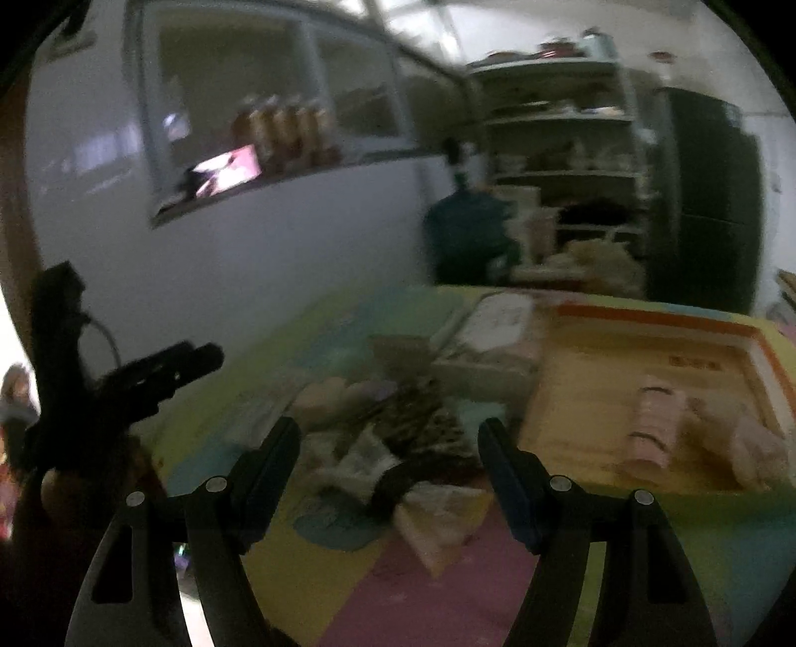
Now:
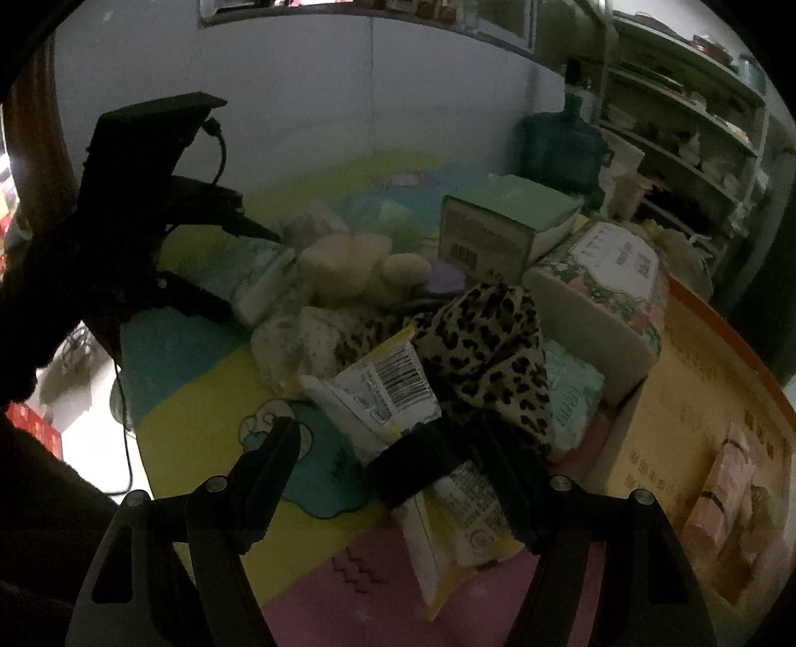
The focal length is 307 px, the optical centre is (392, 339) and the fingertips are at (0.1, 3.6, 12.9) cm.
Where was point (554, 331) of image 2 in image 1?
[463, 391]
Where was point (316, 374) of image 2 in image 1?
[324, 466]
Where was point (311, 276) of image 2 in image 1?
[305, 415]
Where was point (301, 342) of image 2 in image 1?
[313, 454]
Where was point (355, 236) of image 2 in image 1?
[322, 382]
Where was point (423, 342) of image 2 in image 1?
[380, 429]
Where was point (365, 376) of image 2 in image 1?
[353, 457]
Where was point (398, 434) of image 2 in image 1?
[377, 479]
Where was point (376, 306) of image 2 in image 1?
[349, 420]
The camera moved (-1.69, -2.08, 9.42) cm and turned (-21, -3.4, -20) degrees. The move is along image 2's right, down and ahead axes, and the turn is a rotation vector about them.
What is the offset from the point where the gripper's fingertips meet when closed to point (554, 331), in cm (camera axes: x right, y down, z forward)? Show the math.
Match in image 1: (463, 391)
Lens distortion: too large to triangulate
Depth by eye ≈ 14.7 cm
Right of the camera ≈ 8.7 cm
Down from the camera ≈ -0.4 cm
From the fingertips = (right, down, depth) − fingertips = (8.7, -0.4, 14.7) − (0.1, 3.6, 12.9) = (8.6, -4.0, 1.8) cm
Is that point where the fingertips would close? no
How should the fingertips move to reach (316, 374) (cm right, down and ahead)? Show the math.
Match in image 1: (324, 466)
Lens distortion: too large to triangulate
Depth by eye ≈ 14.1 cm
Right of the camera = (x − centre x) × depth / focal length = (316 − 392) × 14.1 / 307 = -3.5 cm
Down from the camera = (y − centre y) × depth / focal length = (374 − 339) × 14.1 / 307 = 1.6 cm
From the fingertips = (right, down, depth) − fingertips = (-3.5, 1.6, 14.1) − (0.1, 3.6, 12.9) = (-3.6, -2.0, 1.2) cm
Is that point where the fingertips would close? no
